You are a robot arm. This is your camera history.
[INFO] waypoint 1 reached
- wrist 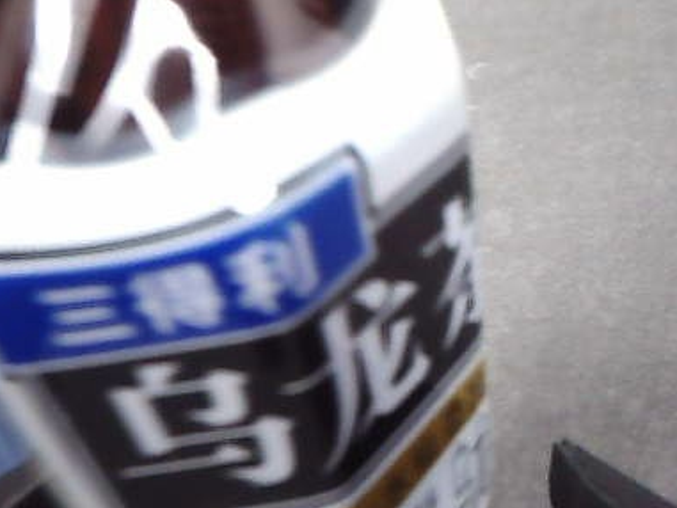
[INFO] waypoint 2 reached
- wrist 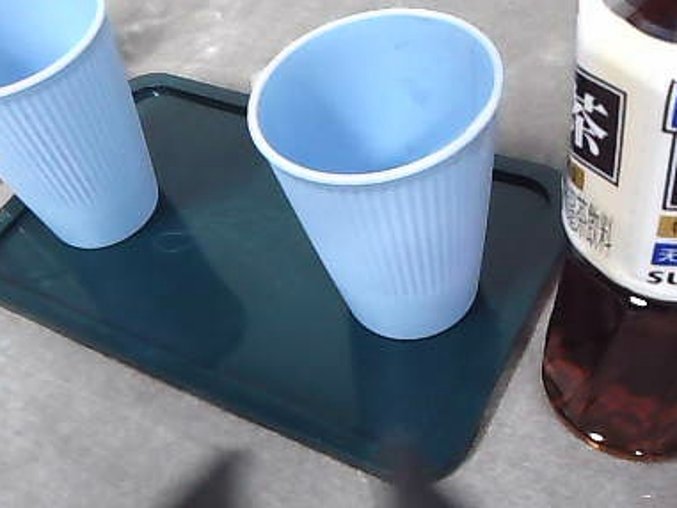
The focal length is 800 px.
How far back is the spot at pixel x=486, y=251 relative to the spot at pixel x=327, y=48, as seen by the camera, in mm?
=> 58
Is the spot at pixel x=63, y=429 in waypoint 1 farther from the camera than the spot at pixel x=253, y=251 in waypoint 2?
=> nope
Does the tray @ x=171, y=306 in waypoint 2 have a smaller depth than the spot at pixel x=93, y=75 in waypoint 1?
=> nope
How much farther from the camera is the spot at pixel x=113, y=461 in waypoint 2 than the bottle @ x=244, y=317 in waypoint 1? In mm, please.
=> 264
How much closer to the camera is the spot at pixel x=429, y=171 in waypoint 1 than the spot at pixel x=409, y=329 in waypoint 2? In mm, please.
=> 255
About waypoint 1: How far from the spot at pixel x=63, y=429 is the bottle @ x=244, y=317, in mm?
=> 20
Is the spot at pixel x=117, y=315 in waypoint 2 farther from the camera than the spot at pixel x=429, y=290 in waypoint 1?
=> yep
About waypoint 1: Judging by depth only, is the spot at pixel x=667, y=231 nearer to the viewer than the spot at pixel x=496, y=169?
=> yep
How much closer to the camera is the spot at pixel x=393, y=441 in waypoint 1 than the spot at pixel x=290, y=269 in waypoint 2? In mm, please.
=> 289
